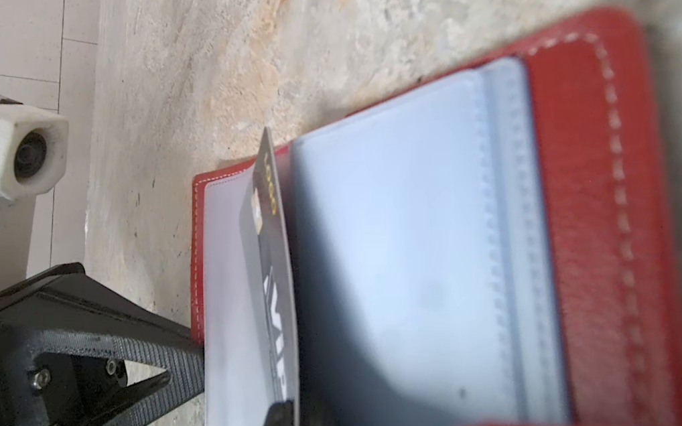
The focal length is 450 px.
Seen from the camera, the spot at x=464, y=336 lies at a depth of 77 mm.
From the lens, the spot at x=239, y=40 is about 169 mm away.
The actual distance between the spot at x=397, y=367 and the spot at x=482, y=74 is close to 52 mm.
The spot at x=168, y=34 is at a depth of 262 mm.
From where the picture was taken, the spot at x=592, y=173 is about 61 mm away.
